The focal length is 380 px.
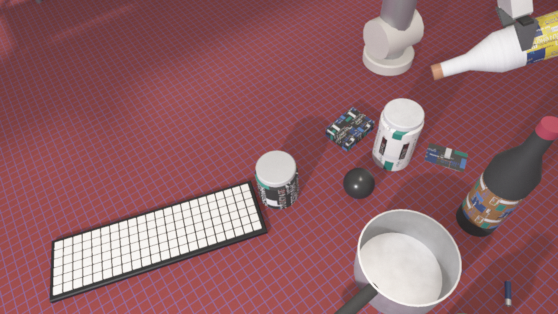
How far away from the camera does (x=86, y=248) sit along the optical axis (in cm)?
77.5

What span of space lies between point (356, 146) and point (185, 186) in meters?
0.407

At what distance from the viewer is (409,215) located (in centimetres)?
70.1

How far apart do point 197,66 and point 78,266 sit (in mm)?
608

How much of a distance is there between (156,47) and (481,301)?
1.062m

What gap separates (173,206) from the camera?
816 millimetres

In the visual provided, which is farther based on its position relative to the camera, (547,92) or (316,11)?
(316,11)

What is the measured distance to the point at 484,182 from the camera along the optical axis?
25.57 inches

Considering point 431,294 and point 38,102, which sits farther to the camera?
point 38,102

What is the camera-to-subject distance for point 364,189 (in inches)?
30.26

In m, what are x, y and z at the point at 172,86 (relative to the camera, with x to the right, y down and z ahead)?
(-0.295, -0.194, 1.054)

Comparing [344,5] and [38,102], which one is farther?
[344,5]

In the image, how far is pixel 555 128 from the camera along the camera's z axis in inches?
20.58

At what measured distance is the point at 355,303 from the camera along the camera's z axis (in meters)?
0.597

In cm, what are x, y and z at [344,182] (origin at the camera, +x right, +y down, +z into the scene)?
(13.6, 5.4, 79.3)

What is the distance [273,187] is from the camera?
0.742 metres

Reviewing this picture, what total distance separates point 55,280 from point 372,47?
0.899m

